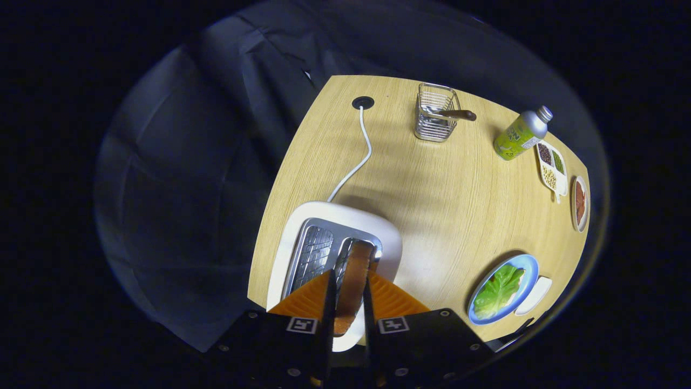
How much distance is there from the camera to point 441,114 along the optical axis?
227 mm

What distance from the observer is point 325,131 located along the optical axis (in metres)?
0.395

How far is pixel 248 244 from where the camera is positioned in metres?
0.635

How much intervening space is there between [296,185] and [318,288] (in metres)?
0.314

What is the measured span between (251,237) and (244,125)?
0.540 m

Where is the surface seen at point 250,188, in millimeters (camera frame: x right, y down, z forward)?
(-413, -63, 645)

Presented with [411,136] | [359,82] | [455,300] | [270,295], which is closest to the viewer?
[270,295]

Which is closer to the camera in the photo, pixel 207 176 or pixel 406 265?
pixel 406 265

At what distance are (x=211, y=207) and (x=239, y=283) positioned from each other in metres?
0.383

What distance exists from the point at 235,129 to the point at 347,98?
451 mm

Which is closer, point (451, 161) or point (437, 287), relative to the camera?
point (437, 287)

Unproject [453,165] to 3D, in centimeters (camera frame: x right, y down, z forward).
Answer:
(21.0, -8.4, 31.2)

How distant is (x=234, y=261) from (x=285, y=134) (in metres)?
0.668

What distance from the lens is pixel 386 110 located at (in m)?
0.372

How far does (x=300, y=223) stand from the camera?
0.575 feet

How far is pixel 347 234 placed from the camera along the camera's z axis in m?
0.160

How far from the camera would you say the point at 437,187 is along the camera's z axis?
1.024 feet

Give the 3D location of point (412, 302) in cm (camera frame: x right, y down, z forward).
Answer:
(3.7, 7.1, 8.7)

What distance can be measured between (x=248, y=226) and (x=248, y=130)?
45.8 centimetres

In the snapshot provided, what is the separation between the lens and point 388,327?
0.060 m

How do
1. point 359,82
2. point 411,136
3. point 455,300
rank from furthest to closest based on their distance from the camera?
1. point 359,82
2. point 411,136
3. point 455,300

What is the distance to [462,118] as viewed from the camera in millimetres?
177

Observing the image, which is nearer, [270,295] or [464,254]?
[270,295]
